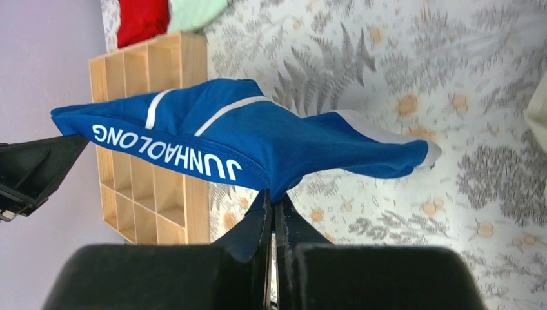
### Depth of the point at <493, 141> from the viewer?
23.9 centimetres

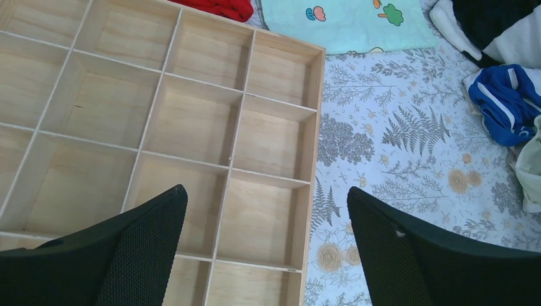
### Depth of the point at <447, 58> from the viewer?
57.3 centimetres

